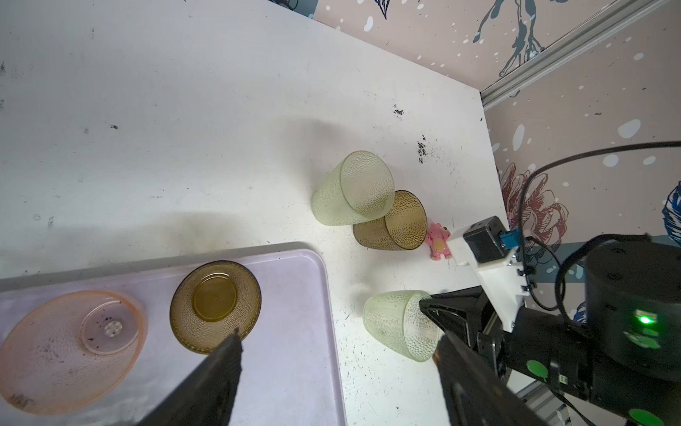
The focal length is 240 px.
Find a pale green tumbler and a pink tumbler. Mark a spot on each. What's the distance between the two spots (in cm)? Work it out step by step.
Pale green tumbler: pixel (390, 324), depth ≈ 28.4 cm
Pink tumbler: pixel (55, 350), depth ≈ 19.7 cm
Difference across the image ≈ 29.5 cm
Depth difference = 28.4 - 19.7 = 8.7 cm
Total distance = √(difference across the image² + depth difference²) = √(29.5² + 8.7²) = 30.8 cm
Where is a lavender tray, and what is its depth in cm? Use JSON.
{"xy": [294, 332], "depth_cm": 31.4}
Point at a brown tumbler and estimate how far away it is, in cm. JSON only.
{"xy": [407, 222], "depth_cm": 36.6}
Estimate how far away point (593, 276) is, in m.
0.163
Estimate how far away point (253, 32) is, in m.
0.384
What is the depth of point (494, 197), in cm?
61.3
